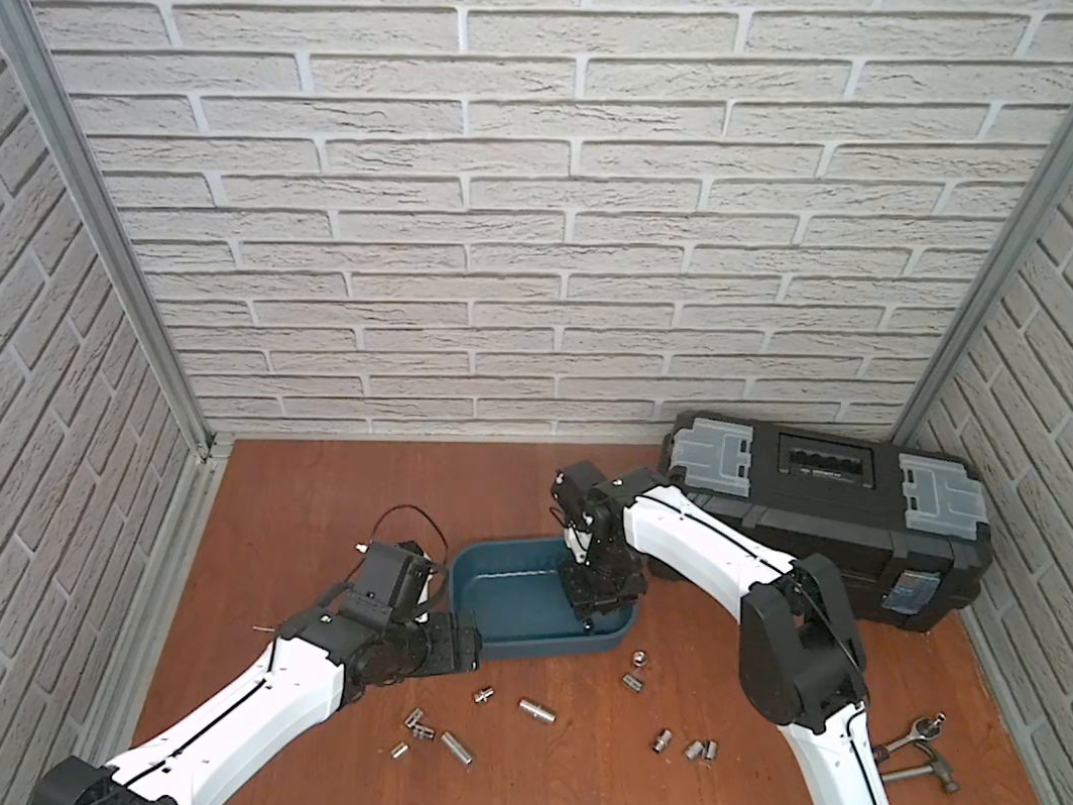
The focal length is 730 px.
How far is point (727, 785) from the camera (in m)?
0.879
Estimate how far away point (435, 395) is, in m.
1.202
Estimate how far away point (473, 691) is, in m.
0.940
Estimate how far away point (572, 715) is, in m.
0.932
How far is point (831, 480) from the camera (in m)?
0.952
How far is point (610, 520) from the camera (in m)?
0.772
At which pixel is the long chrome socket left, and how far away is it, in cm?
(453, 743), 89.2 cm
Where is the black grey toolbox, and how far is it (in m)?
(886, 510), 0.912 m
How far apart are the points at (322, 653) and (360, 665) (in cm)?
3.7
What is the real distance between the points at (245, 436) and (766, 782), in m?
0.975
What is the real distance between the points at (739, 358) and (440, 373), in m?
0.473
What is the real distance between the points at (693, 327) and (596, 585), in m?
0.456
